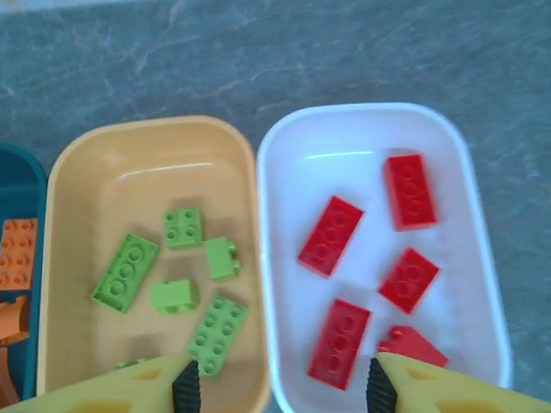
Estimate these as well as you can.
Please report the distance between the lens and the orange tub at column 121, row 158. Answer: The camera is 36.8 centimetres from the orange tub at column 121, row 158.
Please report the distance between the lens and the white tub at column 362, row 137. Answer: The camera is 36.7 centimetres from the white tub at column 362, row 137.
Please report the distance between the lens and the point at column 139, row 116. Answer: The camera is 41.4 centimetres from the point at column 139, row 116.
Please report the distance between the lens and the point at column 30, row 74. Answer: The camera is 43.4 centimetres from the point at column 30, row 74.
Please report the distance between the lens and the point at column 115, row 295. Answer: The camera is 34.6 centimetres from the point at column 115, row 295.
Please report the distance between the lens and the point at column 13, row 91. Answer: The camera is 42.9 centimetres from the point at column 13, row 91.
